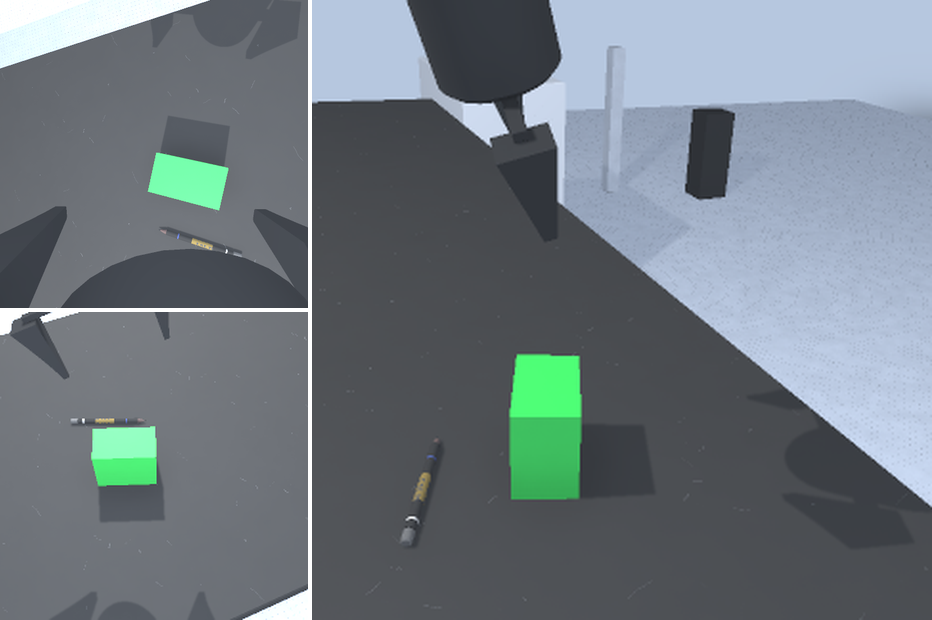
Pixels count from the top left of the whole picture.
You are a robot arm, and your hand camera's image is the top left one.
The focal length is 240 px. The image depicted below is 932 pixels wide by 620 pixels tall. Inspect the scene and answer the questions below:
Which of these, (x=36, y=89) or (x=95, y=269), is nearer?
(x=95, y=269)

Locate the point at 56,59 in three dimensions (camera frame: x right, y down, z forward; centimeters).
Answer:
(-16.5, -15.9, 40.1)

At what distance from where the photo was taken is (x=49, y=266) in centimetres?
39.2

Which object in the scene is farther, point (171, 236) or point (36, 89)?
point (36, 89)

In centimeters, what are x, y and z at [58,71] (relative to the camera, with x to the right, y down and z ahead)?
(-16.0, -13.8, 40.0)

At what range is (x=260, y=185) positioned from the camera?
1.087 ft

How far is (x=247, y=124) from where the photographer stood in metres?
0.337

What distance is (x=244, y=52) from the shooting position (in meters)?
0.340

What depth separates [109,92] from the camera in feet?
1.245

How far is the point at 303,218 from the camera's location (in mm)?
320

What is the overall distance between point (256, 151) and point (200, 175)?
0.103 meters

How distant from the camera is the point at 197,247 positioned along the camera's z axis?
1.132 ft

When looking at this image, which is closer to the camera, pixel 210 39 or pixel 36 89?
pixel 210 39

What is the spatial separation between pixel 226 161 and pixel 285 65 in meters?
0.144

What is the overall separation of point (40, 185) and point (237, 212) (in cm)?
31.1

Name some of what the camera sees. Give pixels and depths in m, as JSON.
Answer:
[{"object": "block", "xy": [188, 180], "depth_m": 0.281}, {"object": "pen", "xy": [198, 242], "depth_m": 0.338}]

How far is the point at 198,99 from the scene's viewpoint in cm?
35.1

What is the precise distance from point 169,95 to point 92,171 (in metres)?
0.166
